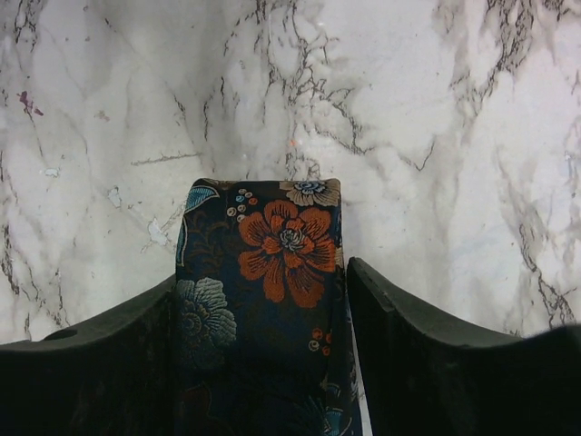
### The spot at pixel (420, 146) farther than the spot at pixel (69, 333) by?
The camera's distance to the spot at pixel (420, 146) is greater than its distance to the spot at pixel (69, 333) by 8.5 centimetres.

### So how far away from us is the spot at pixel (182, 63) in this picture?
The distance from the camera to the spot at pixel (182, 63) comes out to 16.0 centimetres.

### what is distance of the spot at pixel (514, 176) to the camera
In camera coordinates, the spot at pixel (514, 176) has a depth of 15.8 centimetres.

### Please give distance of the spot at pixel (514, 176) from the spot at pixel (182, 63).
In the real scene, the spot at pixel (514, 176) and the spot at pixel (182, 63) are separated by 15.8 centimetres, point to point.

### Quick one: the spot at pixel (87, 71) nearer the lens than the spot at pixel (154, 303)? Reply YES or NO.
NO

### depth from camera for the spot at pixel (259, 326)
As far as I can tell, the spot at pixel (259, 326) is 9.6 centimetres from the camera.

